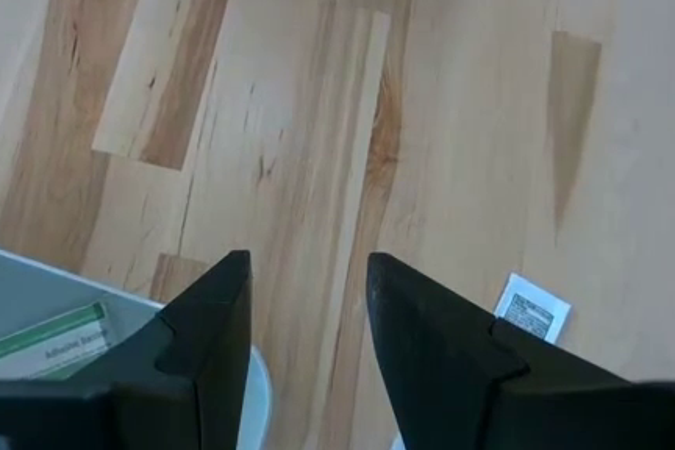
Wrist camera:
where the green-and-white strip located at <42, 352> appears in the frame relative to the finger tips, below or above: Below.
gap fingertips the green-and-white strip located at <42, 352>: 15.4cm.
